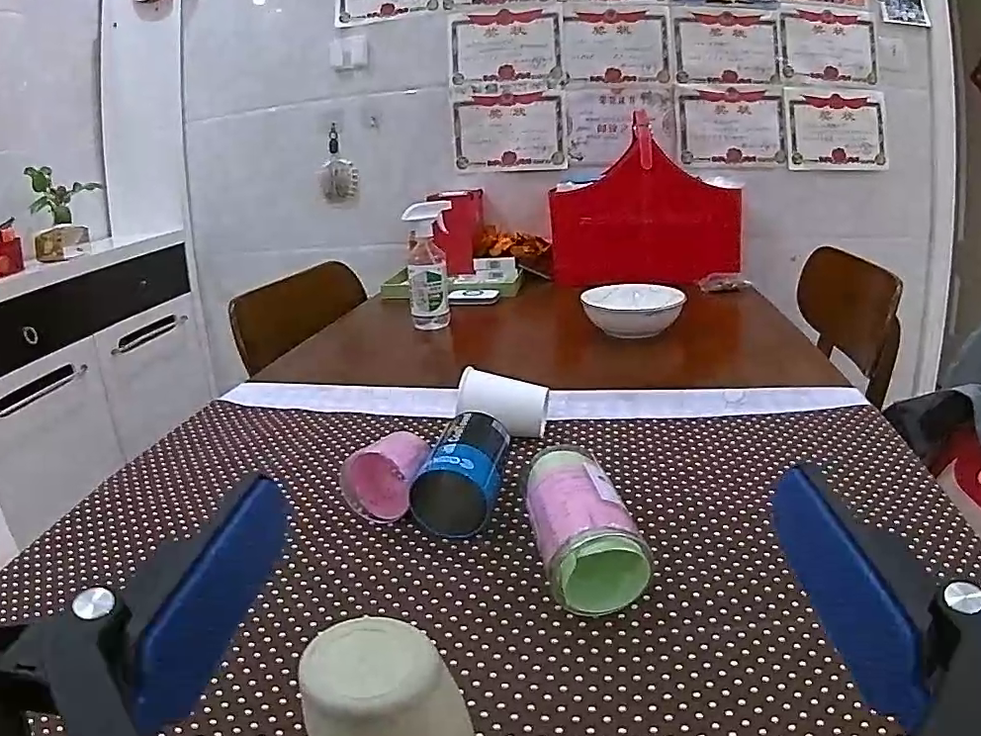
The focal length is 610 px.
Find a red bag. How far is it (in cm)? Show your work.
Pixel: (645, 226)
Endpoints: (549, 202), (741, 197)
Apparent span = √((741 - 549)² + (202 - 197)²) = 192 px
True span ≈ 42.3 cm
Distance from the camera = focal length × true span / apparent span = 610 × 42.3 / 192 = 134.4 cm
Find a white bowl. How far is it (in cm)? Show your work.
Pixel: (632, 310)
Endpoints: (584, 309), (681, 313)
Apparent span = √((681 - 584)² + (313 - 309)²) = 97 px
True span ≈ 15.3 cm
Distance from the camera = focal length × true span / apparent span = 610 × 15.3 / 97 = 96.2 cm
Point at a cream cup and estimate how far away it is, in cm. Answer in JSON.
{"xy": [393, 730], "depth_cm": 18.8}
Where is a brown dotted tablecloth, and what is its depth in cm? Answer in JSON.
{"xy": [674, 730], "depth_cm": 27.0}
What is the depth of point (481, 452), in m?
0.492
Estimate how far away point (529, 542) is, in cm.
46.0
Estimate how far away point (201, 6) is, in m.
1.468
